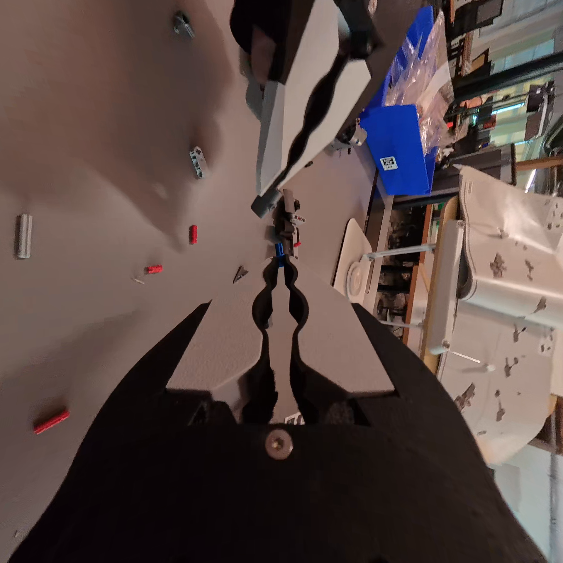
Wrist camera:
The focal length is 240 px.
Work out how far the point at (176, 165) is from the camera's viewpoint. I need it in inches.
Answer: About 8 inches from the camera.
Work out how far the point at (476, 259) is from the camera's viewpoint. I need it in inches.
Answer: About 14 inches from the camera.
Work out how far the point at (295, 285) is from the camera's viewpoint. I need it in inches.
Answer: About 4 inches from the camera.
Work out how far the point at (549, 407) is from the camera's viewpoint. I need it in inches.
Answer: About 15 inches from the camera.
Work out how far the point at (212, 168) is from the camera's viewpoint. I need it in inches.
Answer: About 9 inches from the camera.
